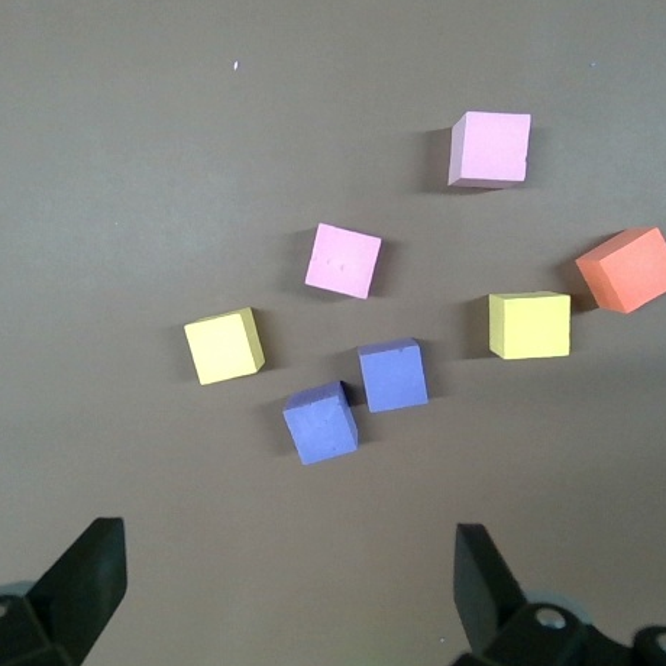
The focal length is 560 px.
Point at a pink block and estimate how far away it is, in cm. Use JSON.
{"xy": [342, 262], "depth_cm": 54.1}
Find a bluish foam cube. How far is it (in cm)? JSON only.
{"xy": [319, 417], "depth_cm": 56.5}
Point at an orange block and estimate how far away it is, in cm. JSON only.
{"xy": [631, 268], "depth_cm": 53.2}
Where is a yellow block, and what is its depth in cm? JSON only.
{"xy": [226, 349], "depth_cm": 55.8}
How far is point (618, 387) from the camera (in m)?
0.611
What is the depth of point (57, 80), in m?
0.579
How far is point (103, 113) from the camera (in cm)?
58.3
